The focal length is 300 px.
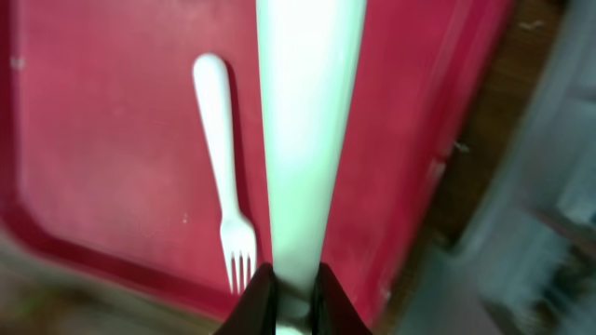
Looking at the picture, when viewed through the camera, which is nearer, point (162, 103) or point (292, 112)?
point (292, 112)

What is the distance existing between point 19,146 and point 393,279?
292 millimetres

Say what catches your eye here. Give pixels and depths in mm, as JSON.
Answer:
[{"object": "white plastic spoon", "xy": [303, 140], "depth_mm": 72}, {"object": "red tray", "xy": [103, 112], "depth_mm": 210}]

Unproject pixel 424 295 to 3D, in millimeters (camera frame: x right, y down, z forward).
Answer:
(91, 91, 212)

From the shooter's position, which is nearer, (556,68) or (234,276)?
(556,68)

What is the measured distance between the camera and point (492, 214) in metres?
0.192

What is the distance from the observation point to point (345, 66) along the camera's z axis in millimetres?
66

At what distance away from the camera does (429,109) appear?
18.2 centimetres

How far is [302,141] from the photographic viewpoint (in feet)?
0.236

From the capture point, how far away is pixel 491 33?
6.40 inches

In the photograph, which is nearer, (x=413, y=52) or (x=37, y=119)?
(x=413, y=52)

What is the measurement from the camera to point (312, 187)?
0.075 meters

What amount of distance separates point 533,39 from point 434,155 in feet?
0.267

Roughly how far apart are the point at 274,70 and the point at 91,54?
194 mm

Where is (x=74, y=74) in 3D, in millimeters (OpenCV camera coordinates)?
(-152, -63, 205)

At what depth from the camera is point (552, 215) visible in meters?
0.186

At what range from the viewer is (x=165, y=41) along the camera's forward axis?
192 mm

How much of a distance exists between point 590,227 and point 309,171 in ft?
0.702
